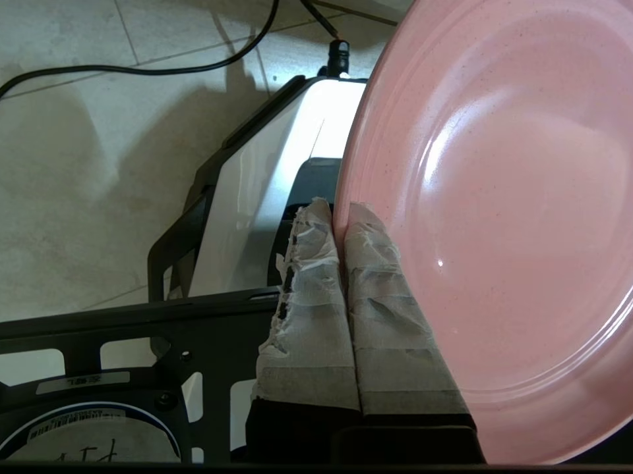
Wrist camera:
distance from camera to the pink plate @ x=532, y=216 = 18.0 centimetres
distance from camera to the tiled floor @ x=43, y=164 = 59.6 centimetres
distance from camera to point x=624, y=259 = 19.7 centimetres
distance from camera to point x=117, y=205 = 64.7 centimetres
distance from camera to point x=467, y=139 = 16.2 centimetres
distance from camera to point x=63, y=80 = 58.0 centimetres
